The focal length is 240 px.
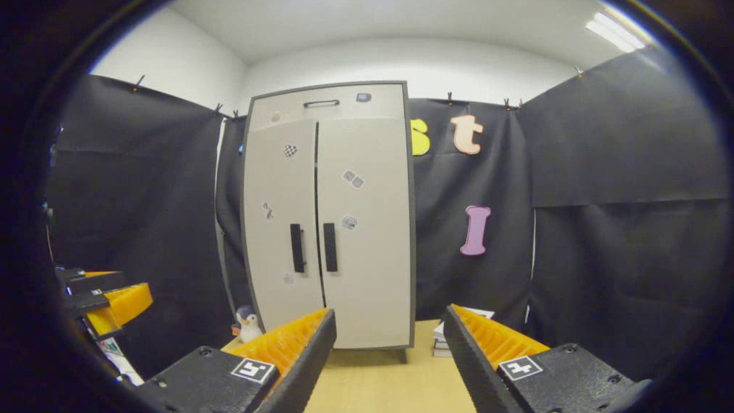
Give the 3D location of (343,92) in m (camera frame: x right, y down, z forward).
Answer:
(-0.081, -0.425, 0.670)

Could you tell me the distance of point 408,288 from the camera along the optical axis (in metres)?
0.61

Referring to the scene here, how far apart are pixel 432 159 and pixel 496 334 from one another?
1.24 metres

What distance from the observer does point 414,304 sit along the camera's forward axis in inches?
24.25

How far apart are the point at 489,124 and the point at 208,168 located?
1677 mm

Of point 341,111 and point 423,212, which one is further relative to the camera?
point 423,212

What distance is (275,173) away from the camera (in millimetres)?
628

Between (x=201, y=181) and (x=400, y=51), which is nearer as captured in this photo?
(x=201, y=181)

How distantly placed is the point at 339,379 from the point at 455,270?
894 mm

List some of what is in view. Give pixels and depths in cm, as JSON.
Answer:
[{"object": "small penguin toy", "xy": [249, 322], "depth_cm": 65.0}]

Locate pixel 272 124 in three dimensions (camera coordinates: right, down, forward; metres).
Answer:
(-0.305, -0.304, 0.659)

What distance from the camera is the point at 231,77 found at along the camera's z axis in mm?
1670

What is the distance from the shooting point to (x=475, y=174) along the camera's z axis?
121.9cm

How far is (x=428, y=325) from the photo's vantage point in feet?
3.12

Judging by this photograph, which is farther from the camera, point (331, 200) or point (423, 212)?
point (423, 212)

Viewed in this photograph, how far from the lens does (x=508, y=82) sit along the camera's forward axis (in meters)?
1.34

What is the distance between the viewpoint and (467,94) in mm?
1300

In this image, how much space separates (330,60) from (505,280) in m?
2.42
